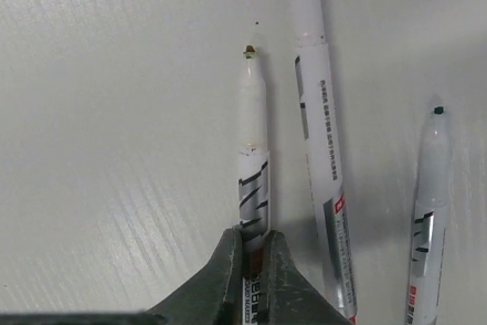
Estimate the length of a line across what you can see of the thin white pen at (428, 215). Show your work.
Actual size ~ 1.1 cm
Opposite edges: (413, 214), (447, 217)
Apparent size = sqrt((447 - 413)**2 + (217 - 214)**2) = 34 px
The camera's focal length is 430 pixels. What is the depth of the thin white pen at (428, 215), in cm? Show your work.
Depth = focal length * actual size / apparent size = 430 * 1.1 / 34 = 13.9 cm
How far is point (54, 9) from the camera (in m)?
0.121
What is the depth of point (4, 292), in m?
0.159
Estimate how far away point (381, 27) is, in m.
0.121
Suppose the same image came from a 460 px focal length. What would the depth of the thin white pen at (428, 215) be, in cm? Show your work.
Depth = focal length * actual size / apparent size = 460 * 1.1 / 34 = 14.9 cm
